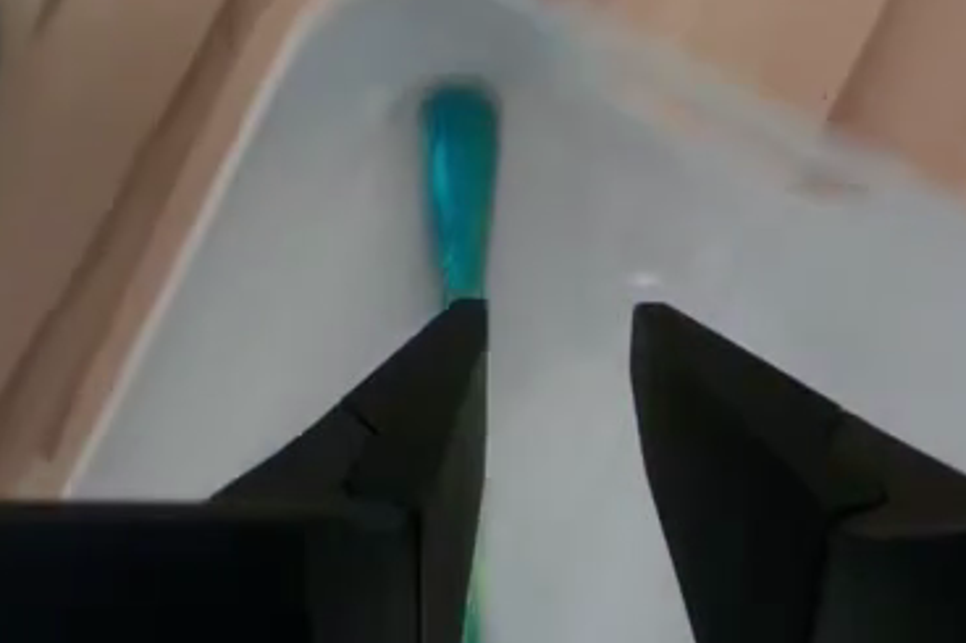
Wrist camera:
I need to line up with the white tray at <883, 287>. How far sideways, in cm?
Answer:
About 8.7cm to the right.
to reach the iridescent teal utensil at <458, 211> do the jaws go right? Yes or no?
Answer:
no
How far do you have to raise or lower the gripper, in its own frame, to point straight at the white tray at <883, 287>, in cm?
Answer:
Shift 3.7cm down.
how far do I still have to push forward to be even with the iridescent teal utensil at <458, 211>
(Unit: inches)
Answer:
It's 3.7in.
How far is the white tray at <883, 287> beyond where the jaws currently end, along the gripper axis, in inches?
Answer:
3.8in in the pointing direction.
